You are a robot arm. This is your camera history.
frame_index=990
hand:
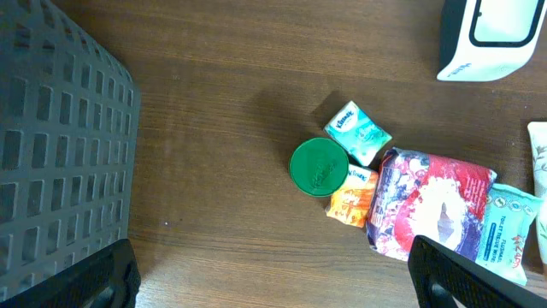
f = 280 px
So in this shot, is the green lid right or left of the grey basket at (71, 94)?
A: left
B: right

B

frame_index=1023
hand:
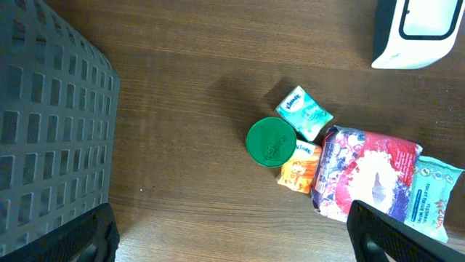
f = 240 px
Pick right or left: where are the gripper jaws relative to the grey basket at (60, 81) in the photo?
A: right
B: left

A

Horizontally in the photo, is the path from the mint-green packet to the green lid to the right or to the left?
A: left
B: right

A

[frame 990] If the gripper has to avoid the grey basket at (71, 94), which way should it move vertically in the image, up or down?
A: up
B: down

B

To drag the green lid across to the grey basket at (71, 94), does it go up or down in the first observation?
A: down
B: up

B

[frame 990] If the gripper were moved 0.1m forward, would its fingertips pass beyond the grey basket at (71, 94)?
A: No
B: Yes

A

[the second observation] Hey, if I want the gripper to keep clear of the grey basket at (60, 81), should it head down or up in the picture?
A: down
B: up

A

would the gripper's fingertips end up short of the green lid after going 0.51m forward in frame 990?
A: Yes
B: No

B

